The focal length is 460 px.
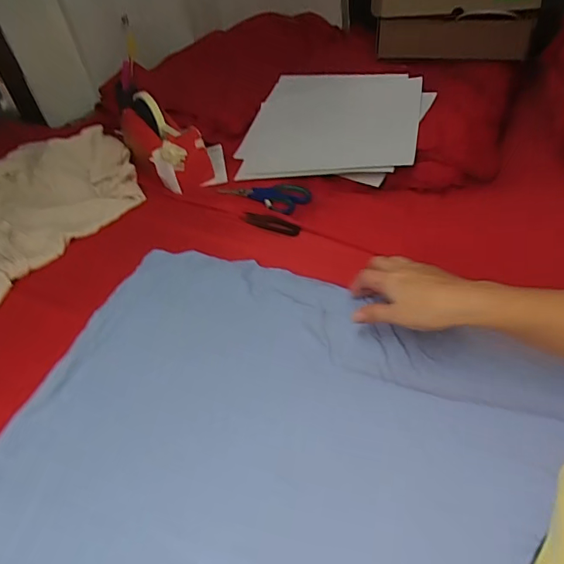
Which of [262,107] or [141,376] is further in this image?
[262,107]

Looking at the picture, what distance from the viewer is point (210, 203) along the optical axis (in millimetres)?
729

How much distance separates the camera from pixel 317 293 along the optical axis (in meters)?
0.561

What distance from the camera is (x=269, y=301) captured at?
22.36 inches

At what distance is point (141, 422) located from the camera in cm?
46.6

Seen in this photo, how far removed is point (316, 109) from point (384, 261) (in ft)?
1.750

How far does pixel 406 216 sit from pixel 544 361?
0.285 metres

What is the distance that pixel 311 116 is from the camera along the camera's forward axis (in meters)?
0.947

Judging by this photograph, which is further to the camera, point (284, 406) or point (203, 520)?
point (284, 406)

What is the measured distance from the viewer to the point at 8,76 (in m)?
1.059

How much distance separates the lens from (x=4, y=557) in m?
0.389

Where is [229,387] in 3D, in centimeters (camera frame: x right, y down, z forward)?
(-5.6, 11.1, 48.7)

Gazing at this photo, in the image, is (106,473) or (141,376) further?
(141,376)

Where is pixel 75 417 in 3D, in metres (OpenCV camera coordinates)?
(-0.209, 0.137, 0.468)

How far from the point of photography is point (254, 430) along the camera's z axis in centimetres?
45.1

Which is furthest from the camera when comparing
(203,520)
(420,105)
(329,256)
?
(420,105)

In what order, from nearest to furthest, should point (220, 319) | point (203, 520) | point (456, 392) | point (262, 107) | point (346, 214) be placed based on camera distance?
point (203, 520)
point (456, 392)
point (220, 319)
point (346, 214)
point (262, 107)

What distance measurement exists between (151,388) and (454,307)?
316 mm

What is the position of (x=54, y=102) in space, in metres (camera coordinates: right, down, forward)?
(-0.544, -0.428, 1.108)

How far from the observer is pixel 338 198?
704mm

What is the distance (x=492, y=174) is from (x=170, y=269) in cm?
49.5

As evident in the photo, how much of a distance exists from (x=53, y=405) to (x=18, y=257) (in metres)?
0.269

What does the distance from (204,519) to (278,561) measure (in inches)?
2.88
